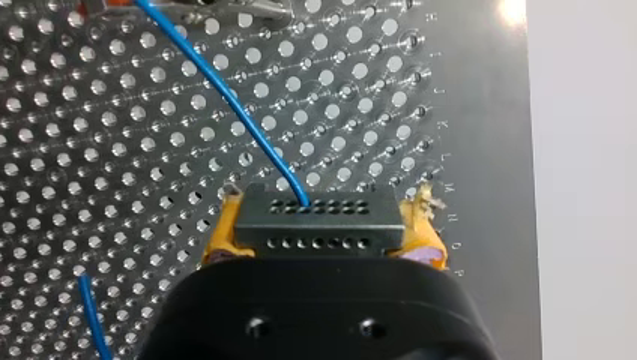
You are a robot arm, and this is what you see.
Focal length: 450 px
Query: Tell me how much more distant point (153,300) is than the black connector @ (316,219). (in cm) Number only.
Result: 21.2
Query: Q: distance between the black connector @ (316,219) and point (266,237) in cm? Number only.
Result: 1.4
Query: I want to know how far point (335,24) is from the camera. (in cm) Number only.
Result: 25.6
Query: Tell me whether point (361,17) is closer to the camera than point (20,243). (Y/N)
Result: Y.
